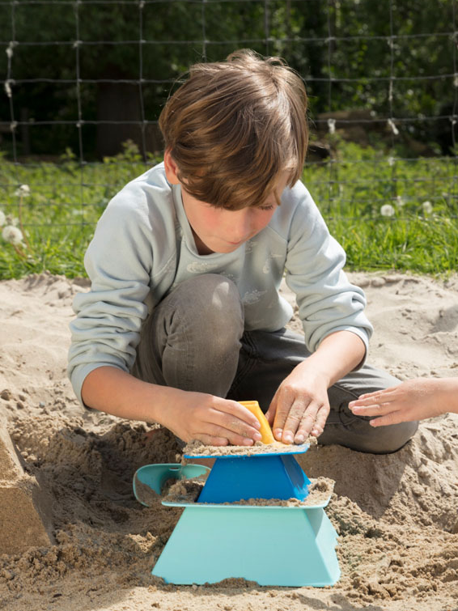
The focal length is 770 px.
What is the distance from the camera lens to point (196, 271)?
2.12 m

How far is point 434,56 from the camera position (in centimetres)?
1050

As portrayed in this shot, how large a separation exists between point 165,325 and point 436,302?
1.49 metres

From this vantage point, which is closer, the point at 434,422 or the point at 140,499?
the point at 140,499

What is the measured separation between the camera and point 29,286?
138 inches

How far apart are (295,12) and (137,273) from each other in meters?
12.1

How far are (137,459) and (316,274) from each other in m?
0.77

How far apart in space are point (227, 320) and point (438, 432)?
2.70 ft

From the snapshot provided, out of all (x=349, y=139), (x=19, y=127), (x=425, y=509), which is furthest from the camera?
(x=19, y=127)

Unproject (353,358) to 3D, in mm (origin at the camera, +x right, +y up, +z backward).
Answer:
(330, -140, -2037)

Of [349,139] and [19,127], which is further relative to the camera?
[19,127]

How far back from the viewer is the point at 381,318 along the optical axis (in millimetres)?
3030

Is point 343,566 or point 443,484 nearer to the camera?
point 343,566

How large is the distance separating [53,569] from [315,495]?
1.96 ft

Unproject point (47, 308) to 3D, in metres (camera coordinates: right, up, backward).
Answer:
(-0.77, -0.01, -3.24)

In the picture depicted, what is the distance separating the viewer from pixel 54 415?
7.99 ft

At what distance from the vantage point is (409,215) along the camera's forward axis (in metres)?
4.16

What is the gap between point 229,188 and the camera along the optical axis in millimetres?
1701

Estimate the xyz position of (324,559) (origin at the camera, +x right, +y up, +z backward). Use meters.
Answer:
(0.20, -0.54, -1.63)

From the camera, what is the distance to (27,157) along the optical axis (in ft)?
35.4

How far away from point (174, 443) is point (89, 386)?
0.49m

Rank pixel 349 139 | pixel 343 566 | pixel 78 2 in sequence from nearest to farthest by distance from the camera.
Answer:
pixel 343 566
pixel 78 2
pixel 349 139

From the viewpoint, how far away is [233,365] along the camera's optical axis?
82.7 inches
